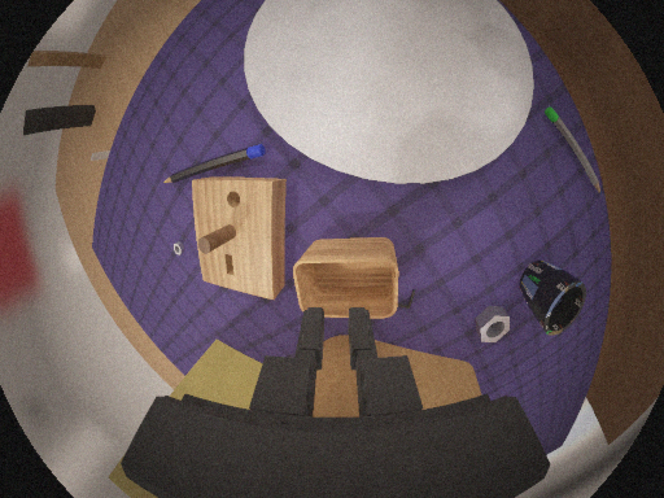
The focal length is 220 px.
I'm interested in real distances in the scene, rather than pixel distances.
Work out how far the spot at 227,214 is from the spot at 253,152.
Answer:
2 in
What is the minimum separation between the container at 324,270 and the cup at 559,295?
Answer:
5 in
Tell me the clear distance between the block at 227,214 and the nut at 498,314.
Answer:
7 in
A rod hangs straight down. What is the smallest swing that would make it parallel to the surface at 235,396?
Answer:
0°
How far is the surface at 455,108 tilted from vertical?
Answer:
72°
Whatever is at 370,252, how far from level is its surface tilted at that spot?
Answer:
89°
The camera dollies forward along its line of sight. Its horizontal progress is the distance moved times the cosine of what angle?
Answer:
66°
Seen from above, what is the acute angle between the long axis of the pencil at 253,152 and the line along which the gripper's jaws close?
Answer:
6°
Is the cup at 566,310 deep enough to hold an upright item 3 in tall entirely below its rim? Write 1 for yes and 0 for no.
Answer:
0
